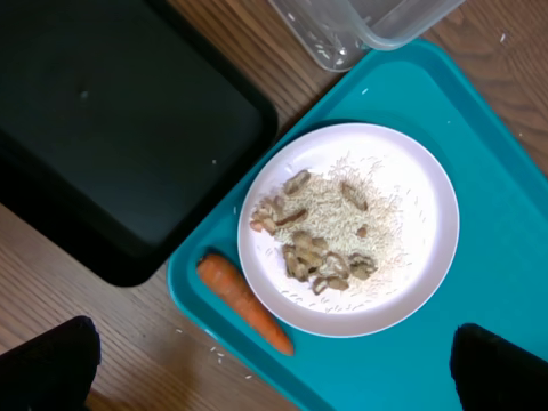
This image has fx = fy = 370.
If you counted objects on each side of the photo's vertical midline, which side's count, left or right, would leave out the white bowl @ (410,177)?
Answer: Left.
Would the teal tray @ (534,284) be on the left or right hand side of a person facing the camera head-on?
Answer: Left.
